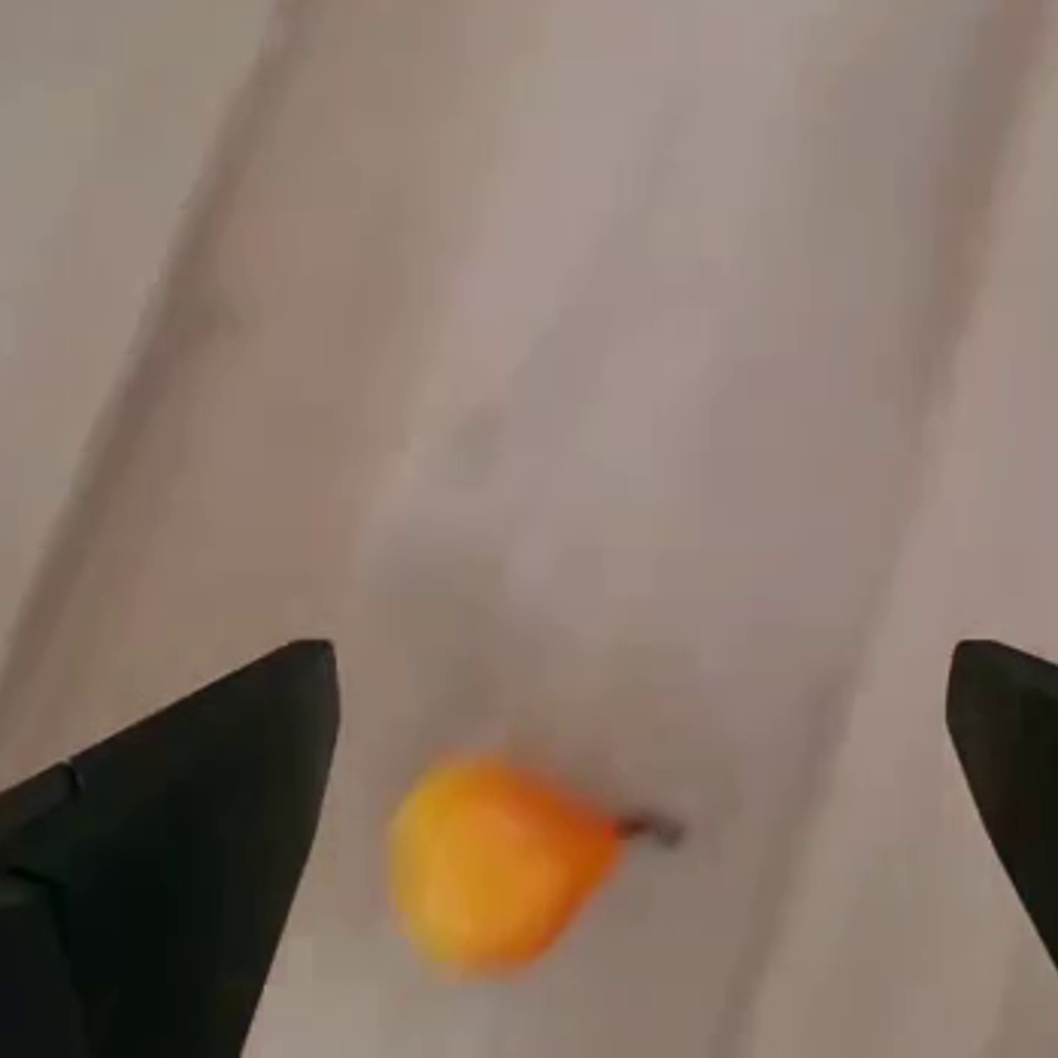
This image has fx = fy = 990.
the yellow fruit how wide
(in mm) No need to be exact.
=> The yellow fruit: about 30 mm.
Let me know the depth of the yellow fruit. (in mm) No need to be exact.
=> The yellow fruit sits about 141 mm away.
